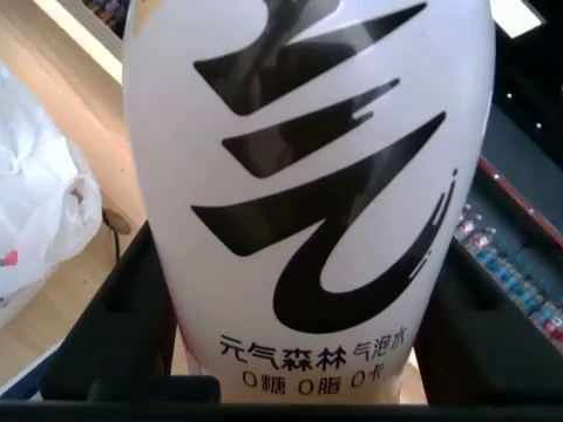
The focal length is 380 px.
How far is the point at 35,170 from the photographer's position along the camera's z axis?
1.212 feet

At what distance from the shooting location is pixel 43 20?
1.655 ft

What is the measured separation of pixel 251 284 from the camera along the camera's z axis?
2.65 inches

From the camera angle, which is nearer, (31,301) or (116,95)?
(31,301)

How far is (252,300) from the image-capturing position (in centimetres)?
6.9

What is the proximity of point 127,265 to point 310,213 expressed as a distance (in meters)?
0.052

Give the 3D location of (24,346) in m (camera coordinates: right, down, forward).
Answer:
(-0.194, 0.102, 0.278)

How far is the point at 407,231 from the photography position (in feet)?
0.215

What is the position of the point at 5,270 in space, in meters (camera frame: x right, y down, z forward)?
(-0.197, 0.042, 0.263)

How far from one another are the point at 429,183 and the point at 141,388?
57 mm

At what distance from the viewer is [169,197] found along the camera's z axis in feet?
0.211

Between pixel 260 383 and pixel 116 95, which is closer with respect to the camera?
pixel 260 383

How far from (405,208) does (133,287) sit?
0.198 feet

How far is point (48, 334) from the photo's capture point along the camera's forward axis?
30.2 centimetres

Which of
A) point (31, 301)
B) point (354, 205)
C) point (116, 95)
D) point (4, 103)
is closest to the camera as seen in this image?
point (354, 205)

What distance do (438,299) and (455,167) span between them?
35mm

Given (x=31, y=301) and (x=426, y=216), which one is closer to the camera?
(x=426, y=216)

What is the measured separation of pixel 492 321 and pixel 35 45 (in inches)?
25.06

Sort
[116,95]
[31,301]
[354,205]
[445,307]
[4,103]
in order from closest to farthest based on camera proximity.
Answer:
[354,205] < [445,307] < [31,301] < [4,103] < [116,95]

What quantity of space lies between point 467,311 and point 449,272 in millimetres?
12

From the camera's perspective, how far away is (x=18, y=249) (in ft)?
1.049

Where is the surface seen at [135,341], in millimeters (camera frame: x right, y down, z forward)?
(-28, 25, 72)

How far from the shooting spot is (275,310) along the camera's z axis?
69 mm
